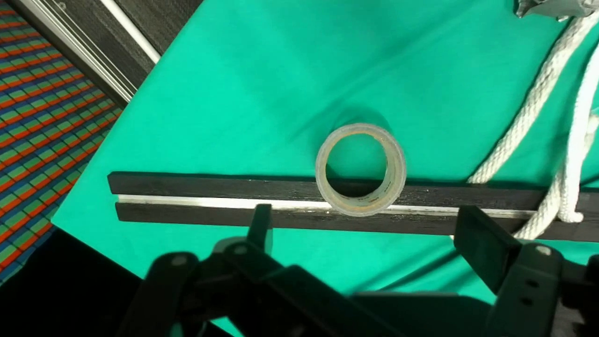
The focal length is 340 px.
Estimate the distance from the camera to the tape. approximately 36.9 cm
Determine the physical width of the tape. approximately 9.3 cm
